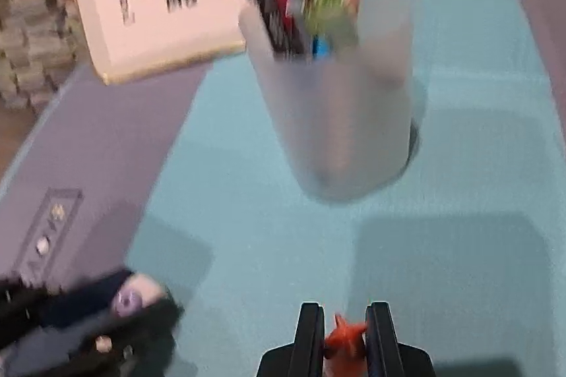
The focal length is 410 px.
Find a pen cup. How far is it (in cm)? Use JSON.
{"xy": [340, 111], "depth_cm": 18.8}
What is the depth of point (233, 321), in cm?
19.0
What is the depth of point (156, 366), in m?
0.18
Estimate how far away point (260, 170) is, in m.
0.24
